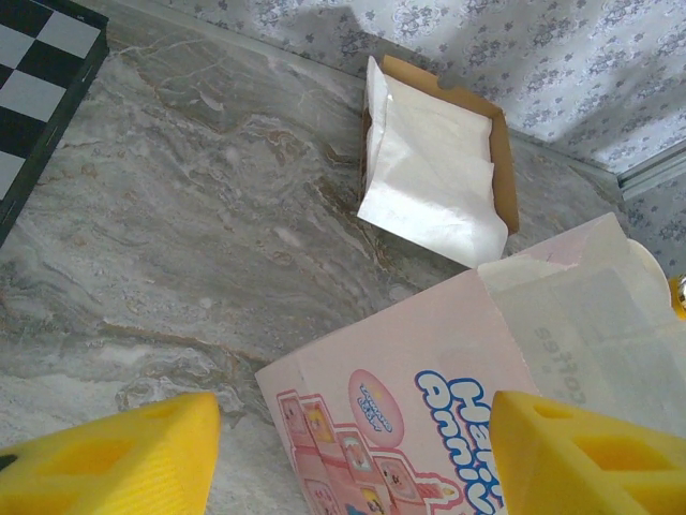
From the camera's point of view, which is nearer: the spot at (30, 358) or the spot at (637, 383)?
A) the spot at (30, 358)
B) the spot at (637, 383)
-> B) the spot at (637, 383)
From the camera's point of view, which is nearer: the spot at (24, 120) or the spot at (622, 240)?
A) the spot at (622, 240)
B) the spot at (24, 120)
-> A) the spot at (622, 240)
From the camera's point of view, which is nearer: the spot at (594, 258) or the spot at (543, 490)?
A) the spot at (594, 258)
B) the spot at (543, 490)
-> B) the spot at (543, 490)
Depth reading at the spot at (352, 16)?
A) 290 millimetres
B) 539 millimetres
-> B) 539 millimetres
